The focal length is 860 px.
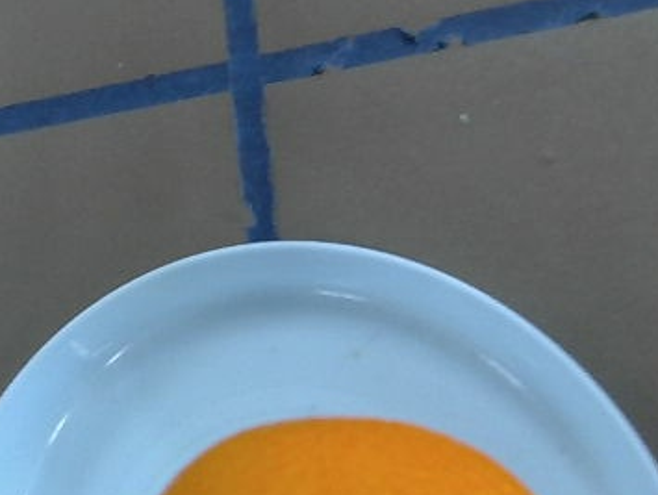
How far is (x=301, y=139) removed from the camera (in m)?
0.250

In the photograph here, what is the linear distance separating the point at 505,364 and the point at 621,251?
0.044 meters

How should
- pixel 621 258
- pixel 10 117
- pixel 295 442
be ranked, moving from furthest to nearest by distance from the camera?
pixel 10 117 > pixel 621 258 > pixel 295 442

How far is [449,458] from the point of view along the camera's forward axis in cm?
13.7

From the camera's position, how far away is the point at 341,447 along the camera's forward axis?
132mm

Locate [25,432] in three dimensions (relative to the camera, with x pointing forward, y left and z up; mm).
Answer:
(236, 84, -52)

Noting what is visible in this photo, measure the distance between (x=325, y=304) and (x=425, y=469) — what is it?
10.1 cm

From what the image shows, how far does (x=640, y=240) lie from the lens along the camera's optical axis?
0.226 meters

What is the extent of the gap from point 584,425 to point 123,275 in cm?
13.3

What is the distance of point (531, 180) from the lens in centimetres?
23.5

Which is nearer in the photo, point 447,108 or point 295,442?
point 295,442

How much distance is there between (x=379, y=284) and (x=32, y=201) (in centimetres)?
11.6

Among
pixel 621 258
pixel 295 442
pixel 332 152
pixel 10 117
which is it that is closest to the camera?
pixel 295 442

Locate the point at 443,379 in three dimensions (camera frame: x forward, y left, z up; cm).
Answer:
(22.4, -2.9, -3.4)

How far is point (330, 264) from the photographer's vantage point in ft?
0.733

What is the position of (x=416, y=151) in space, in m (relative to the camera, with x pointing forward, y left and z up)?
(0.242, -0.024, 0.027)

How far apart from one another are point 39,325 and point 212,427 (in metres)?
0.064

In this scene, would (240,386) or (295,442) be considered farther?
(240,386)

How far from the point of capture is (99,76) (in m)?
0.267

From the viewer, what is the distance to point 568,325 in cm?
22.5

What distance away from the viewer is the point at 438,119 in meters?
0.243

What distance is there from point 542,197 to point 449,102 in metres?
0.037

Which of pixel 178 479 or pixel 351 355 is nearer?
pixel 178 479
